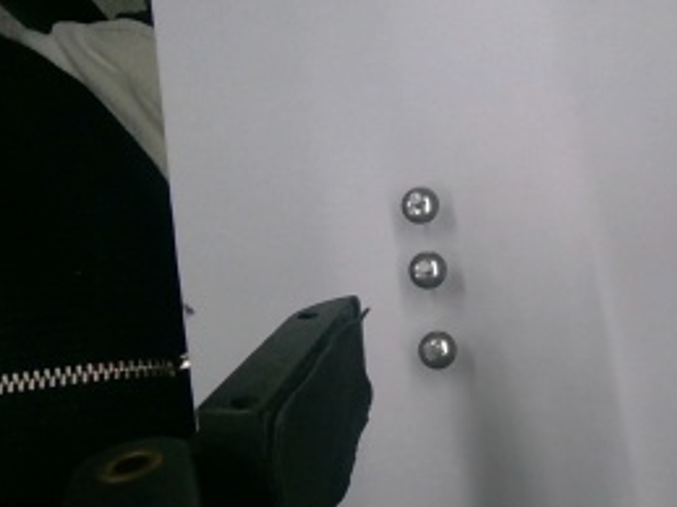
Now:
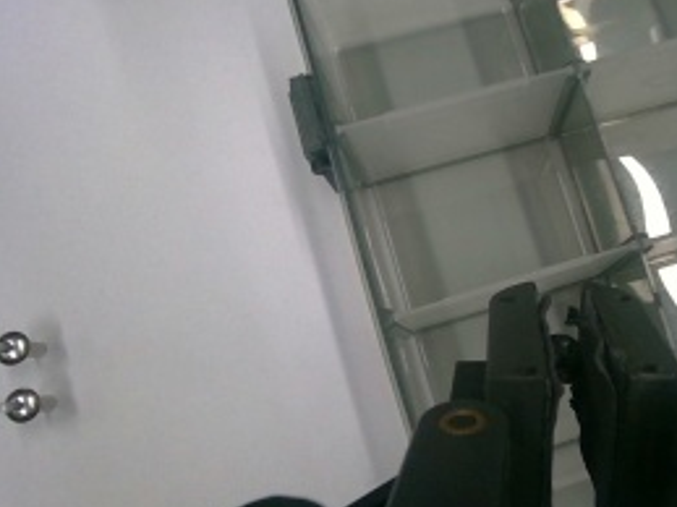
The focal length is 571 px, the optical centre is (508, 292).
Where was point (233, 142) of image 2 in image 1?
[653, 5]
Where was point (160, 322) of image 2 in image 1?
[558, 202]
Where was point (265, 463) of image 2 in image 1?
[663, 377]
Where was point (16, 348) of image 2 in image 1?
[423, 206]
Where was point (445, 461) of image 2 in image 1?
on the gripper
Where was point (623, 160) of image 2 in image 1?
out of view
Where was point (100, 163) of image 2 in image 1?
[503, 14]
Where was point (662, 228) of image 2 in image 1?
out of view
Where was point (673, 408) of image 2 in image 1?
on the gripper
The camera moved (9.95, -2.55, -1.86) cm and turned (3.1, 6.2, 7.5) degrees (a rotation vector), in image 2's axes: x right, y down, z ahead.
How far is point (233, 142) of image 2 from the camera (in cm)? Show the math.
In image 1: (653, 5)
Lens distortion: small
Without the rotation = (653, 5) rotated by (-3.1, -6.2, -7.5) degrees = (551, 36)
Disparity in x = 551 - 233 = 318 px
Pixels from centre = 551 - 508 = 43 px
Depth = (focal length * move right - pixels from centre * move ahead) / disparity = (571 * 9.95 - 43 * (-1.86)) / 318 = (5681.45 - (-79.98)) / 318 = 5761.43 / 318 = 18.1 cm
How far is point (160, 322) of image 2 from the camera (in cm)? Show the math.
In image 1: (558, 202)
Lens distortion: small
Without the rotation = (558, 202) rotated by (-3.1, -6.2, -7.5) degrees = (486, 232)
Disparity in x = 486 - 160 = 326 px
Pixels from centre = 486 - 508 = -22 px
Depth = (focal length * move right - pixels from centre * move ahead) / disparity = (571 * 9.95 - (-22) * (-1.86)) / 326 = (5681.45 - 40.92) / 326 = 5640.53 / 326 = 17.3 cm
